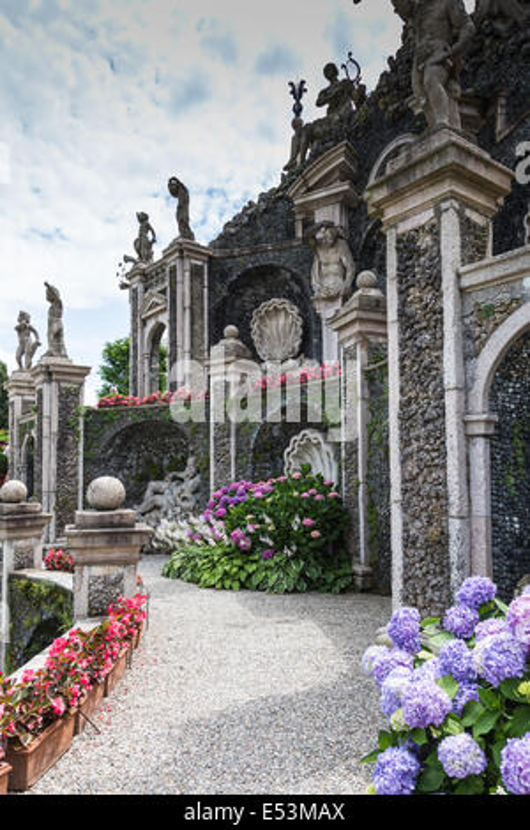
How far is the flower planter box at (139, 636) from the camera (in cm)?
467.2
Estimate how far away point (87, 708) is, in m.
3.292
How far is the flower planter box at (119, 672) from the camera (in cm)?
382.0
